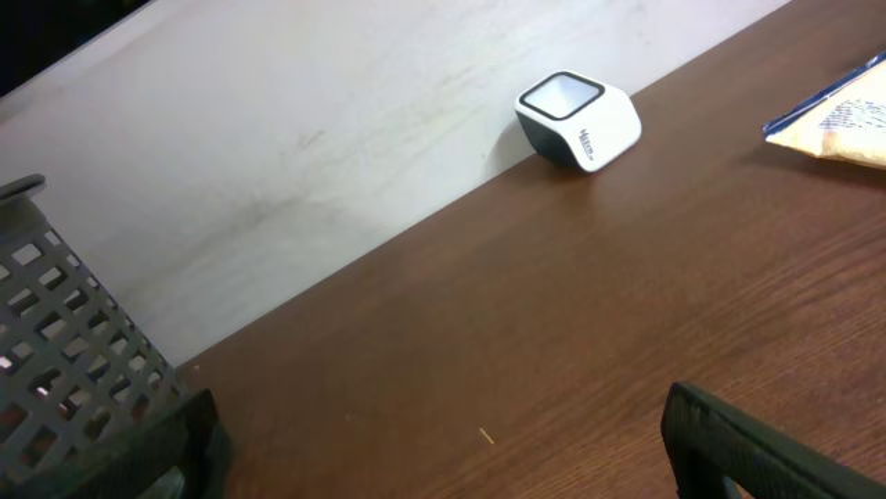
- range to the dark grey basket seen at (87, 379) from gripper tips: 36.0 cm.
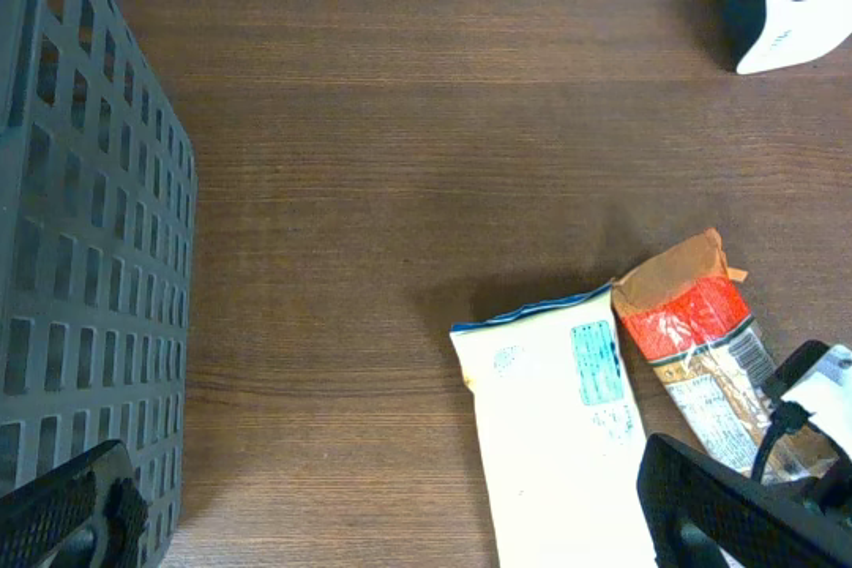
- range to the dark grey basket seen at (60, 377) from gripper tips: 18.4 cm.
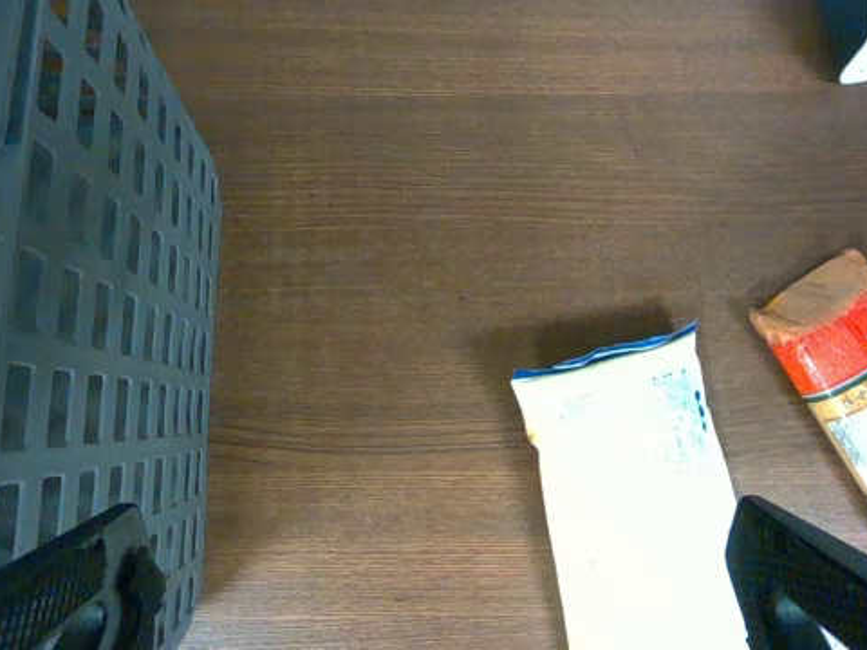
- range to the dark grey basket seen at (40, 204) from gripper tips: 18.5 cm.
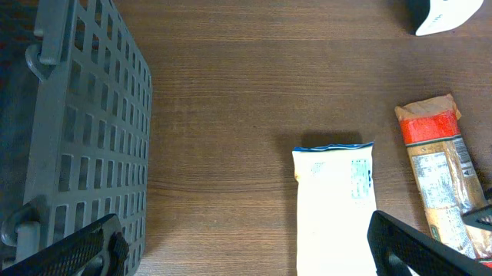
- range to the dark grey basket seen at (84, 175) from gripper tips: 18.3 cm.
